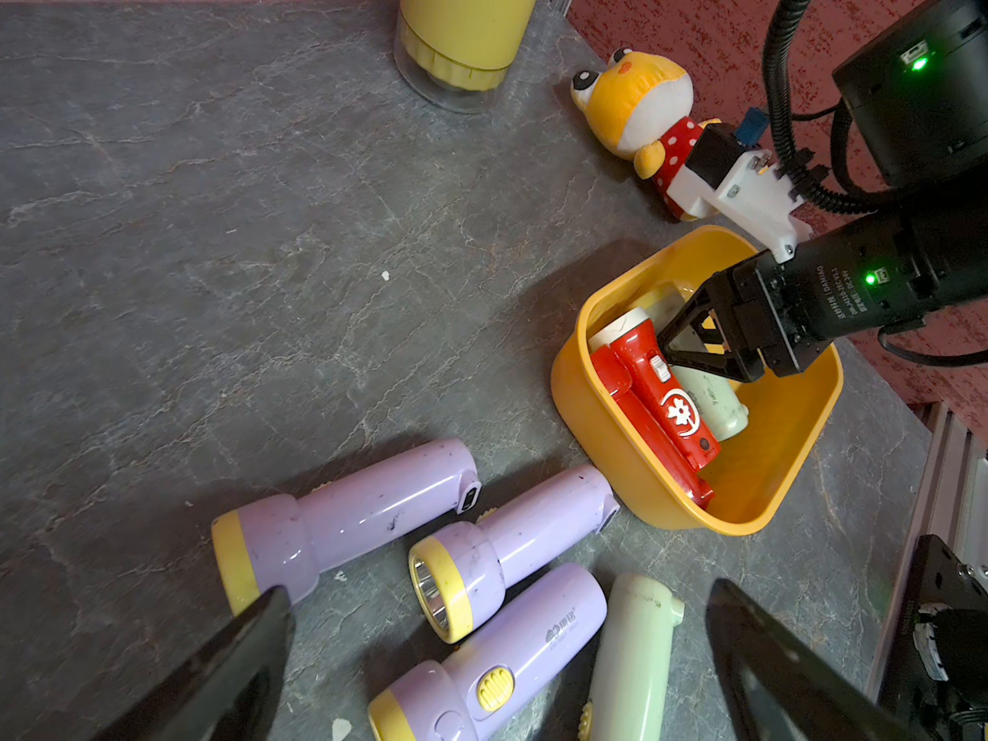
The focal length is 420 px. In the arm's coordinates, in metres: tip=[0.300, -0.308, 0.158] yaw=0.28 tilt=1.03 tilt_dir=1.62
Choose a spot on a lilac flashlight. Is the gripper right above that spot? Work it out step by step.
Lilac flashlight: at (469, 562)
Going straight down, the gripper lands at: (399, 615)
Offset right in the picture ≈ 0.023 m
Offset up in the picture ≈ 0.019 m
Picture right, in the arm's axes = (cos(yaw), sin(yaw)) = (cos(0.28), sin(0.28)) = (0.961, 0.276)
Picture up, in the arm's axes = (-sin(yaw), cos(yaw)) = (-0.276, 0.961)
Move = offset right × picture right + offset up × picture up = 0.023 × (0.961, 0.276) + 0.019 × (-0.276, 0.961) = (0.017, 0.025) m
Goal = tip + move = (0.300, -0.308) + (0.017, 0.025) = (0.317, -0.283) m
Length of the move = √(0.017² + 0.025²) = 0.030 m
Lined up (within 0.02 m)? 0.030 ≥ 0.02, so no
